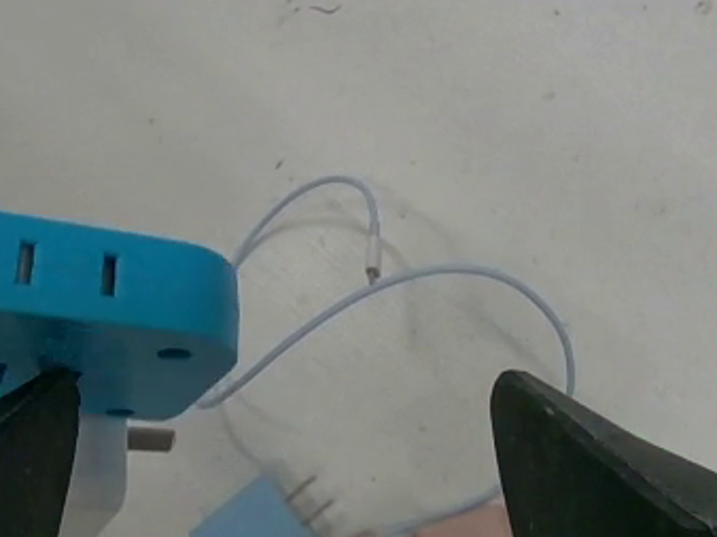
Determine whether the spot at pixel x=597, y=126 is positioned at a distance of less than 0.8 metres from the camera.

Yes.

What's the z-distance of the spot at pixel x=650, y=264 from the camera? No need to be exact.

The range from the camera to the spot at pixel x=650, y=264 is 0.38 metres.

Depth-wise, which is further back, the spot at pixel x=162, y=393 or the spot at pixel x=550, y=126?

Checking the spot at pixel x=162, y=393 against the spot at pixel x=550, y=126, the farther from the camera turns out to be the spot at pixel x=550, y=126.

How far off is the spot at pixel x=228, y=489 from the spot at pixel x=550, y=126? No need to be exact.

Going straight from the spot at pixel x=550, y=126 to the spot at pixel x=228, y=489 covers 0.23 metres.

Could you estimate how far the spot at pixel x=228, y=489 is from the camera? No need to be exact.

The depth of the spot at pixel x=228, y=489 is 0.37 metres.

